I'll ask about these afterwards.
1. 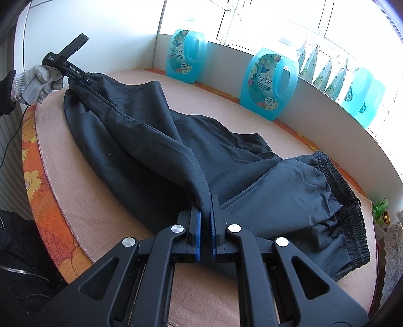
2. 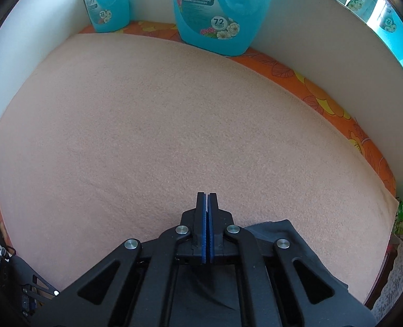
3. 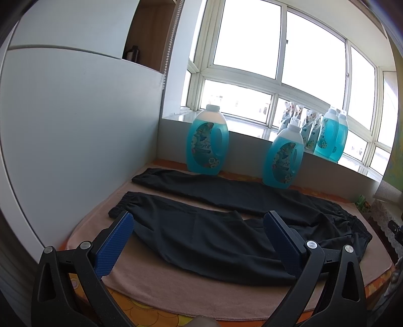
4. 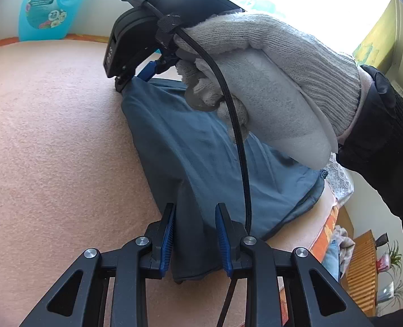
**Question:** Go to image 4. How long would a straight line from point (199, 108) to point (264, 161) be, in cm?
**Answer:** 16.0 centimetres.

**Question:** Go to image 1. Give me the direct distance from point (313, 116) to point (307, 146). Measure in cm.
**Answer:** 11.1 centimetres.

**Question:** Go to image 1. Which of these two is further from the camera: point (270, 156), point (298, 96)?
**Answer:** Point (298, 96).

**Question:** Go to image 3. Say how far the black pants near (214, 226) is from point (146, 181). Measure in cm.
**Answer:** 25.1 centimetres.

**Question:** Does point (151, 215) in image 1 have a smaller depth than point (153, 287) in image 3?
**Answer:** Yep.

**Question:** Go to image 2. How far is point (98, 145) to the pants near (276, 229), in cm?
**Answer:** 19.7 centimetres.

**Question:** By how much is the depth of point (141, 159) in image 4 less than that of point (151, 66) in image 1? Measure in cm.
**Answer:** 49.7 centimetres.

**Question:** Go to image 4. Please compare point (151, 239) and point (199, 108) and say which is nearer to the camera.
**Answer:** Point (151, 239).

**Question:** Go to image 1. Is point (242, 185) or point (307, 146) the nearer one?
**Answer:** Point (242, 185).

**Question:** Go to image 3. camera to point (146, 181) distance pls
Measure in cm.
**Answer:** 46.1 centimetres.

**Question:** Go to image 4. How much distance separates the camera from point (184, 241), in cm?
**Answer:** 11.4 centimetres.

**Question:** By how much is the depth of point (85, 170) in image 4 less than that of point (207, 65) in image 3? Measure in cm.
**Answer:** 99.7 centimetres.

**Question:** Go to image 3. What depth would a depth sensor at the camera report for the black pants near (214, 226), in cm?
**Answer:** 33.7 centimetres.

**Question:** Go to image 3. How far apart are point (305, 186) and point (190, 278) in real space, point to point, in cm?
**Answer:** 71.1 centimetres.

